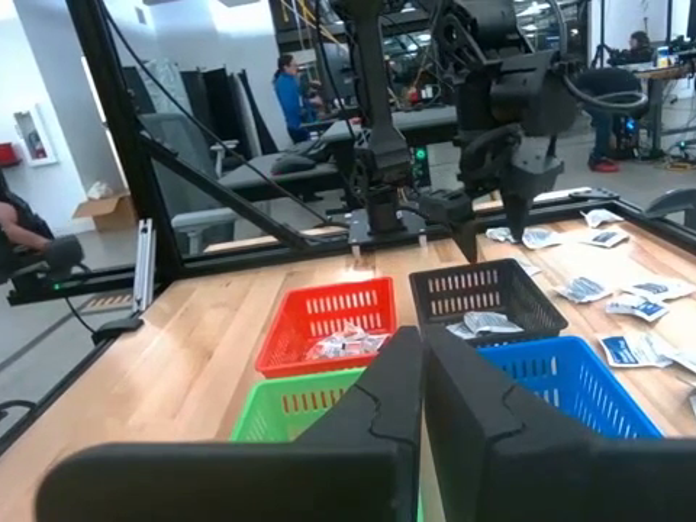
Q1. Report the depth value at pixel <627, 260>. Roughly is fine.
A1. Around 55 cm

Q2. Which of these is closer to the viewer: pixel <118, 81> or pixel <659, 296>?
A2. Pixel <659, 296>

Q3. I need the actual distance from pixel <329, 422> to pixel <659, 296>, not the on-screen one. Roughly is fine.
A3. Around 51 cm

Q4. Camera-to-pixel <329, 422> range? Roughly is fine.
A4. Around 6 cm

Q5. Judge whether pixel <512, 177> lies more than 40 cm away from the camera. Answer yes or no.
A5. Yes

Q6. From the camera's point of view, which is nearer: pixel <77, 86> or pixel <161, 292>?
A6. Pixel <161, 292>

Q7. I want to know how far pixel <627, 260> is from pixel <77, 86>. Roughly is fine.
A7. Around 444 cm

